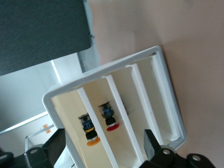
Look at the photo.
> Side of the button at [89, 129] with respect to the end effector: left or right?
left
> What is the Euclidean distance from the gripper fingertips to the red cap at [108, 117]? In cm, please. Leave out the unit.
21.9
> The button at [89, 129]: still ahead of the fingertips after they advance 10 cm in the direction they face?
Yes.
